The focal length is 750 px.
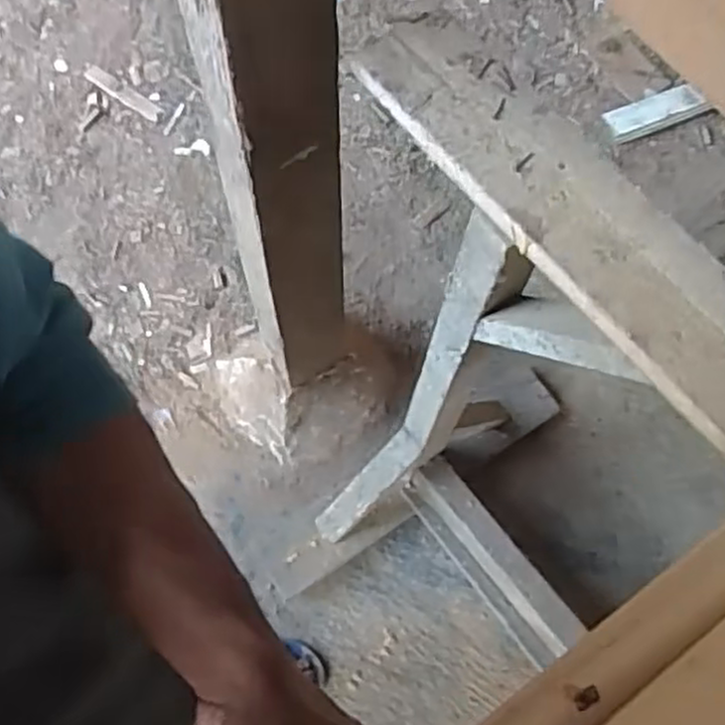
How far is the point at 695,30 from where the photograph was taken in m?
1.754

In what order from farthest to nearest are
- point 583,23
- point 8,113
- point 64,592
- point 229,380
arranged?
point 583,23 → point 8,113 → point 229,380 → point 64,592

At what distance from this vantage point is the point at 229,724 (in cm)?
38.3

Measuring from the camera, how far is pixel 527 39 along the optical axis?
70.59 inches

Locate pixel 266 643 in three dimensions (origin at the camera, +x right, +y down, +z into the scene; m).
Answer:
(-0.050, 0.147, 0.393)

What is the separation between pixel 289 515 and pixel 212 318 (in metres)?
0.394

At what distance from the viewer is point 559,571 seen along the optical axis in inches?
53.75

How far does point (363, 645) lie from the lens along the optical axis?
125.1 cm

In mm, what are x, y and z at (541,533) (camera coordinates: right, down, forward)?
(332, 318, 1373)

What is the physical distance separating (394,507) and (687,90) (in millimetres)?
1221

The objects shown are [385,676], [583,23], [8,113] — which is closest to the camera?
[385,676]

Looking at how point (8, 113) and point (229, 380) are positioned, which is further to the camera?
point (8, 113)

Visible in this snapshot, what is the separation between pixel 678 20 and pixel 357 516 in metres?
1.403

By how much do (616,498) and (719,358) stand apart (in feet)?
2.848

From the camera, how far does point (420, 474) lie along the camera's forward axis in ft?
4.082

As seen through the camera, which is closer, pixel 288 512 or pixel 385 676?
pixel 385 676

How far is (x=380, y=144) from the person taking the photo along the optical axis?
1.600 meters

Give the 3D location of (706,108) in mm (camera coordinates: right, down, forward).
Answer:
(805, -593, 1751)

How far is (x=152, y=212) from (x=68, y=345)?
1.217 meters

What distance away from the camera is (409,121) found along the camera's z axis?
0.640m

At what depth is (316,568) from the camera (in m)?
1.258

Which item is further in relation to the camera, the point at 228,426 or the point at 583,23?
the point at 583,23

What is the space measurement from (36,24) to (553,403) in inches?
55.81
